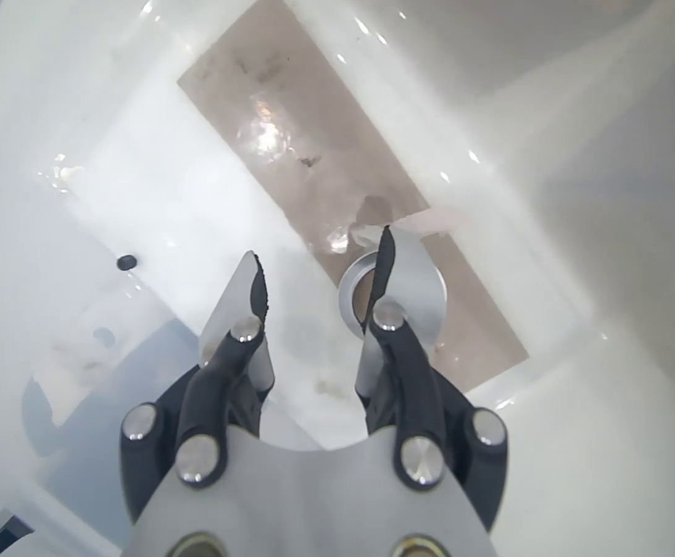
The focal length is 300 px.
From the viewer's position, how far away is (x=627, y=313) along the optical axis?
0.155 meters

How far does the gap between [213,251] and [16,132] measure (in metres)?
0.123

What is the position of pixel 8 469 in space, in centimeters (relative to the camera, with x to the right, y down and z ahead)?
(-26.8, 15.9, 20.6)

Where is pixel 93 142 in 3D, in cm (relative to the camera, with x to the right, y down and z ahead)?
(-12.1, -6.7, 13.0)

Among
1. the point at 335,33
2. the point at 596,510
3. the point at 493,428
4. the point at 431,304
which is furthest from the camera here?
the point at 596,510

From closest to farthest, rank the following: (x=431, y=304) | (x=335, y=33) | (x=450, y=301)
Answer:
(x=431, y=304) < (x=335, y=33) < (x=450, y=301)

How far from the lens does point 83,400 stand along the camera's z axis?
179 millimetres

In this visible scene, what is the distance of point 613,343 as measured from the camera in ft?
0.527

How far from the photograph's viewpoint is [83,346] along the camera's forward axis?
16.6cm

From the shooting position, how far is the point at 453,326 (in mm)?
155

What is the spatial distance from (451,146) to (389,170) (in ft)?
0.095

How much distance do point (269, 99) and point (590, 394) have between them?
0.752 ft

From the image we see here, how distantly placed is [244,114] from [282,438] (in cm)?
18.0

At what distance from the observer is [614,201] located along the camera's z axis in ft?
0.450

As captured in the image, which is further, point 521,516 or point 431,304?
point 521,516

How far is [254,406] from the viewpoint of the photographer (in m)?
0.082

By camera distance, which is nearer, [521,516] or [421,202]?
[421,202]

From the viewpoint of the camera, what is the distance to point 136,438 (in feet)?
0.206

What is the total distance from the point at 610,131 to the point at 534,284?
2.99 inches

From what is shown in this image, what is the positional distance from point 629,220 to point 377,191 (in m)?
0.121

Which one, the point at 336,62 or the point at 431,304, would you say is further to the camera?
the point at 336,62

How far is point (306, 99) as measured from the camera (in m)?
0.124

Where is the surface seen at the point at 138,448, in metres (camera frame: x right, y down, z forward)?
(-0.043, 0.037, 0.062)
